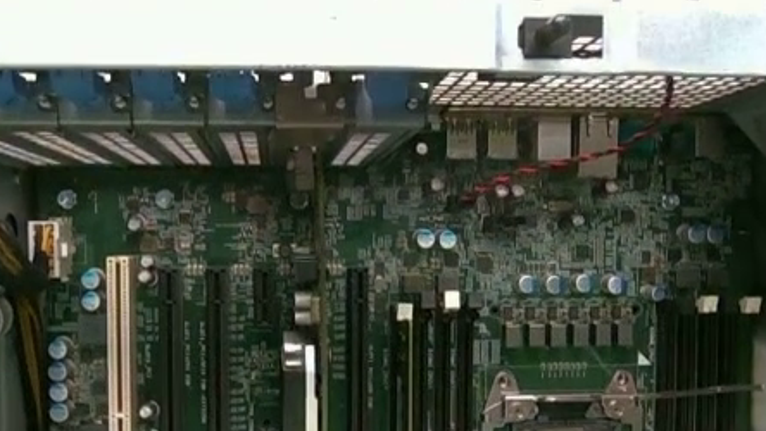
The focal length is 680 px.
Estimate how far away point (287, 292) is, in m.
0.301
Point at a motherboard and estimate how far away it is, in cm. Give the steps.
Pixel: (435, 309)
Endpoints: (48, 348), (657, 335)
Apparent span = sqrt((657 - 48)**2 + (348 - 335)**2) = 609 px
True span ~ 27.3 cm
Distance from the camera = focal length * true span / apparent span = 680 * 27.3 / 609 = 30.5 cm
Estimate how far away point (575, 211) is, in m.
0.308
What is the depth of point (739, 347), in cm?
31.4
